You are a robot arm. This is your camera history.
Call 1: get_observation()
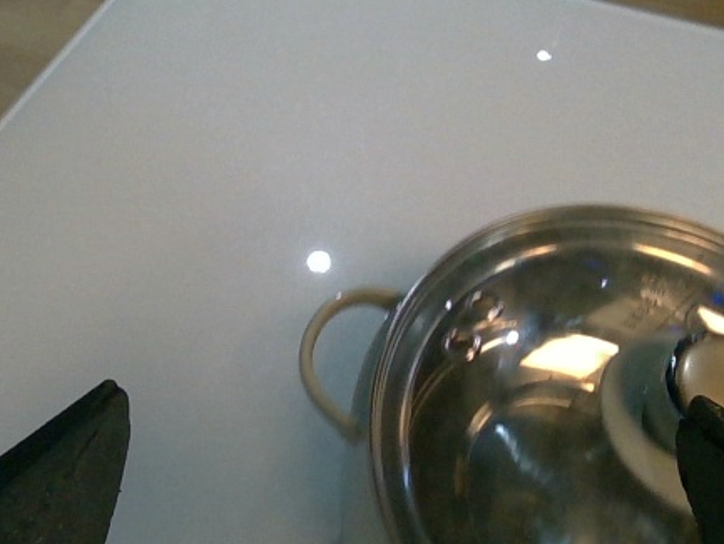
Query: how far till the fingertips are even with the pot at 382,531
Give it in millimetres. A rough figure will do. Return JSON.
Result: {"result_mm": 93}
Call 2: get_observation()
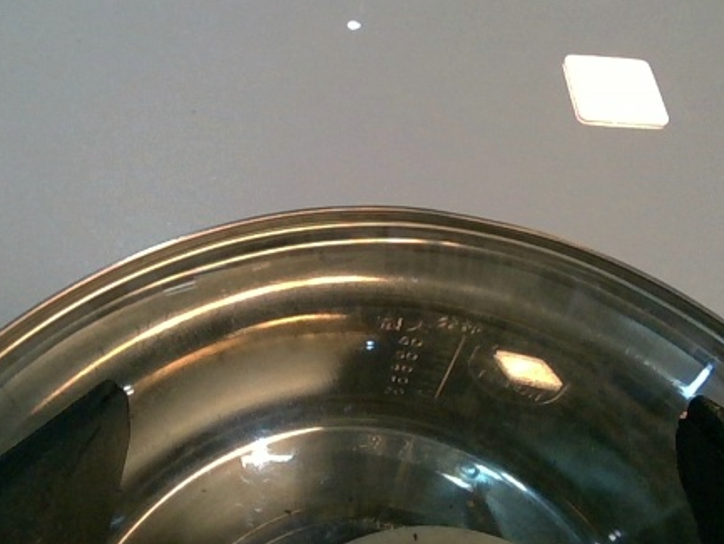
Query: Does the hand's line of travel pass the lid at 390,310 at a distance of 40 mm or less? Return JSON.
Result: {"result": true}
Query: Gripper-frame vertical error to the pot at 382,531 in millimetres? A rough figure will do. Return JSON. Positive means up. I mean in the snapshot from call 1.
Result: {"up_mm": -144}
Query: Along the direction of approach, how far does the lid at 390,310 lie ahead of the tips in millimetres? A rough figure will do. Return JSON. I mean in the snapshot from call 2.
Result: {"result_mm": 72}
